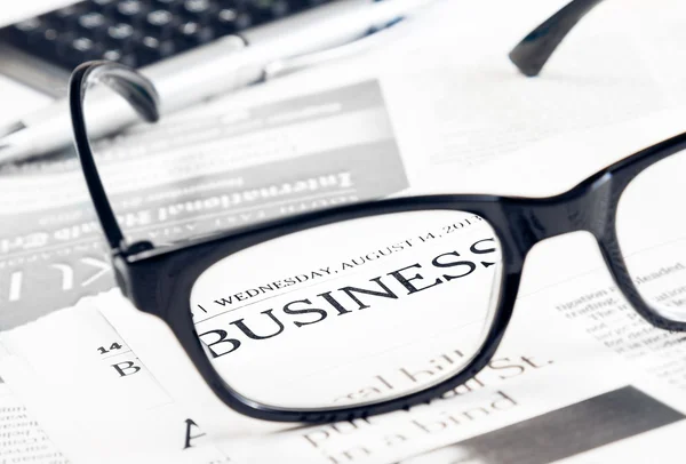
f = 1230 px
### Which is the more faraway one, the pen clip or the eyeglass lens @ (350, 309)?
Looks like the pen clip.

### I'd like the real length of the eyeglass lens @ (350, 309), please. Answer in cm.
close to 5.5 cm

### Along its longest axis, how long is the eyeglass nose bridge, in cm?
I make the eyeglass nose bridge about 1.8 cm.

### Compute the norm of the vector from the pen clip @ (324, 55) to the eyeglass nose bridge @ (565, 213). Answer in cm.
Approximately 8.8 cm.

